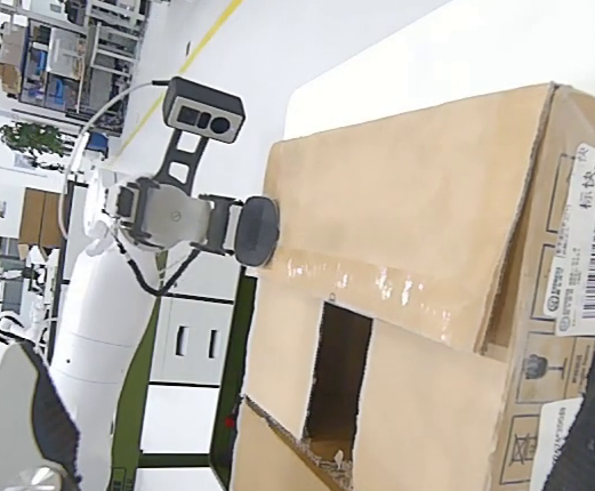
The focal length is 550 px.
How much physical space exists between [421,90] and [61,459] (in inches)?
22.24

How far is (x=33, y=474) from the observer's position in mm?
83

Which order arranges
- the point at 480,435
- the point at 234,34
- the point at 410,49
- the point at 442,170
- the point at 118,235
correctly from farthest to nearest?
the point at 234,34
the point at 410,49
the point at 118,235
the point at 442,170
the point at 480,435

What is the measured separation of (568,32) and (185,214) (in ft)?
1.13

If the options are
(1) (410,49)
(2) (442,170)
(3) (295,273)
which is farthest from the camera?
(1) (410,49)

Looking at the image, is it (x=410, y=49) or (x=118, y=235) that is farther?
(x=410, y=49)

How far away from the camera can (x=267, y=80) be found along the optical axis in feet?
9.43

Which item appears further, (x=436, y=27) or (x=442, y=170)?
(x=436, y=27)

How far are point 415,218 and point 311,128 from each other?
55.8cm

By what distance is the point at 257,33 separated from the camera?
3.15 m

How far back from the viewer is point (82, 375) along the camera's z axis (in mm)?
575

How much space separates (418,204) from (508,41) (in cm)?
27.9

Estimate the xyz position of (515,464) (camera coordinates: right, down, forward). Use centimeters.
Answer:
(9.6, 9.8, 22.8)

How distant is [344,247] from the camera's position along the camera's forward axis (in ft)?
1.18

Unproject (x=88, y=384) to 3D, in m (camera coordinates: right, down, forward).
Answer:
(-0.227, 0.147, 0.578)

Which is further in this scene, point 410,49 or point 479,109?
point 410,49

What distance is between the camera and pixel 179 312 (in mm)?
2061

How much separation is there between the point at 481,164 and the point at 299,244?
0.19 metres

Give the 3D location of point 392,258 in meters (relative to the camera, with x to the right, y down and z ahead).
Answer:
(0.051, 0.007, 0.309)

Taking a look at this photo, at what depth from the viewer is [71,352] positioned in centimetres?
57.4

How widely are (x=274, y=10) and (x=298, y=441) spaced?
9.519ft

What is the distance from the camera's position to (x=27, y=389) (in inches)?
4.11

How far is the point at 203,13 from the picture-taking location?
424.4cm
